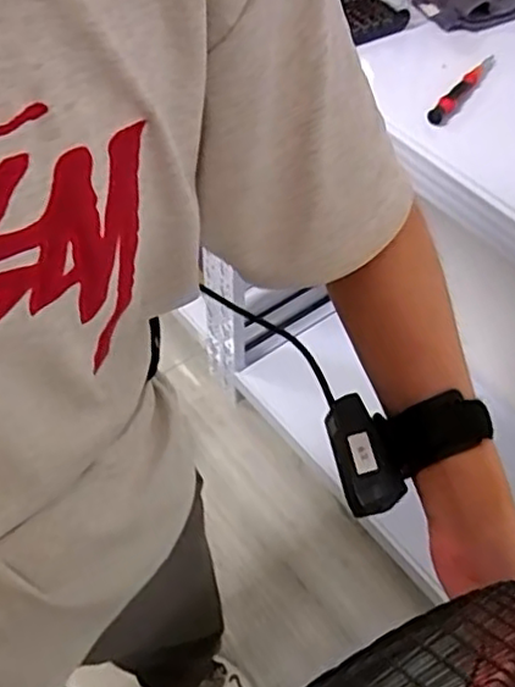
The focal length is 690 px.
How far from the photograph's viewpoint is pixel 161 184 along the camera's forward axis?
0.968ft

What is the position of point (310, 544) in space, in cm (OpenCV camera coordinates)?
(10.7, 40.1, 139.0)

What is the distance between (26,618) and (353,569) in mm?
1032

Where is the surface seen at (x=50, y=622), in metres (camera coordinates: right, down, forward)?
(-0.123, 0.167, 0.428)

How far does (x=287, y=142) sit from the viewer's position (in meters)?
0.346

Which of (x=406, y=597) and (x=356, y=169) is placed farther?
(x=406, y=597)

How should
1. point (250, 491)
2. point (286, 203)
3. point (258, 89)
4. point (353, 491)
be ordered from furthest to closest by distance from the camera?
point (250, 491)
point (353, 491)
point (286, 203)
point (258, 89)

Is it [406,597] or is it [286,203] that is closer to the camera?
[286,203]

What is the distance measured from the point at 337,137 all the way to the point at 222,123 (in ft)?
0.225

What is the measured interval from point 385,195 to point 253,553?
1130mm

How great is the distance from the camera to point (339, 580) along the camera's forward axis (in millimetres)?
1340

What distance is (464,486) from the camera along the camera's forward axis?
1.295 feet

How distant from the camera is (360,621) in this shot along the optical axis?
127.8 cm

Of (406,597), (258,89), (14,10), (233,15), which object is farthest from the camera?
(406,597)

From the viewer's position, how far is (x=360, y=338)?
450mm

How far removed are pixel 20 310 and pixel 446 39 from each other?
78.2cm

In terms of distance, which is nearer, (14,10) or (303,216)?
(14,10)

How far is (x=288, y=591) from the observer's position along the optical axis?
1.339 metres

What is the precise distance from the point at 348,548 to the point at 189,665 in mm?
552

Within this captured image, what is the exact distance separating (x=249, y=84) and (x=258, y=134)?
27 mm

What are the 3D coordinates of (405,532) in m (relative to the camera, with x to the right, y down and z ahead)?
(0.260, 0.331, 1.208)

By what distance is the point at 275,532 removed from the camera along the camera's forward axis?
1.432 metres

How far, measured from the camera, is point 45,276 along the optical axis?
261 mm
